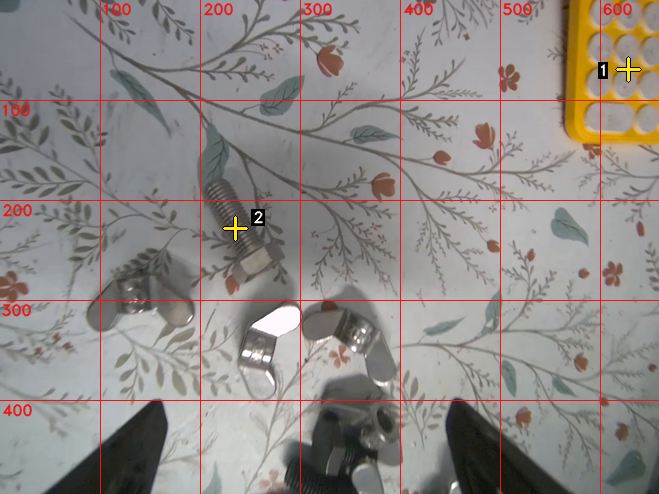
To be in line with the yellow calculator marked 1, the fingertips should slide 207 millimetres right.
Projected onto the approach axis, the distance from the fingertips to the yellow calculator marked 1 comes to 146 millimetres.
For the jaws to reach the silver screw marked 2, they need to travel 34 millimetres left, 33 millimetres up and 75 millimetres forward.
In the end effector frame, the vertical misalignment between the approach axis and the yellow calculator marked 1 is 104 millimetres up.
